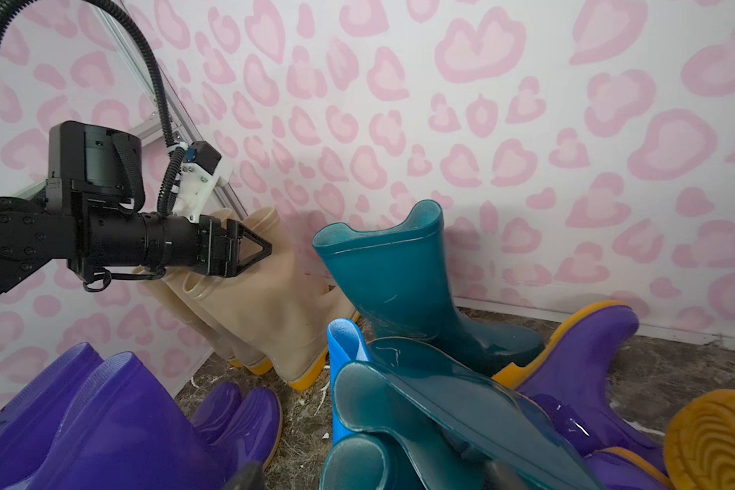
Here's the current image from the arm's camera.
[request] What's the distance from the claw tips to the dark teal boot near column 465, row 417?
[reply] Close to 10.4 centimeters.
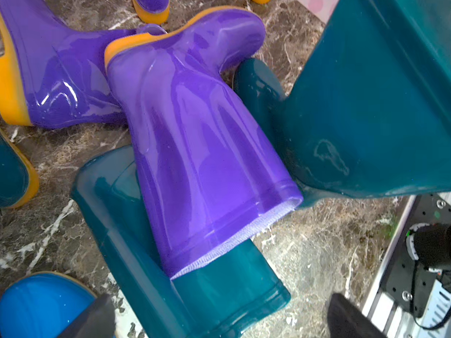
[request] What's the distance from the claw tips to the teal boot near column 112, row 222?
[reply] Close to 16.2 centimeters.
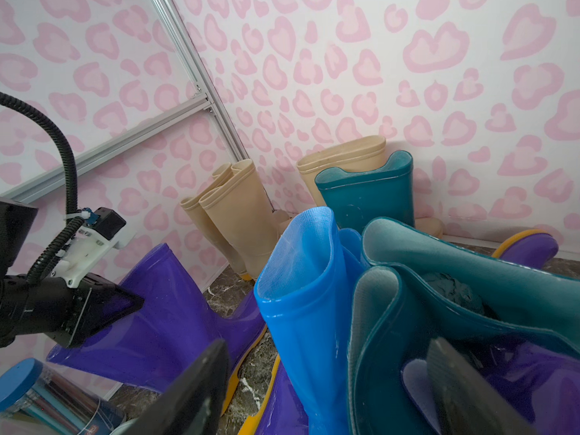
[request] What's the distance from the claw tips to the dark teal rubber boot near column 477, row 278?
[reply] Close to 16.1 centimeters.
